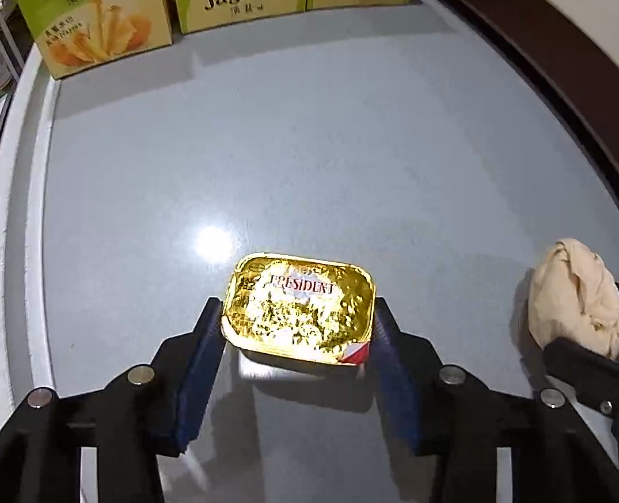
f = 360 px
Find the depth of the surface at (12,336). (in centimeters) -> 11.5 centimeters
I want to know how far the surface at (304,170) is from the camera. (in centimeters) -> 17.5 centimeters
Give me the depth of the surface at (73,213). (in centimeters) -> 15.6 centimeters
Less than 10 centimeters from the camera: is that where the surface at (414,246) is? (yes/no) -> no
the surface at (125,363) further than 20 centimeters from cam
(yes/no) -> no
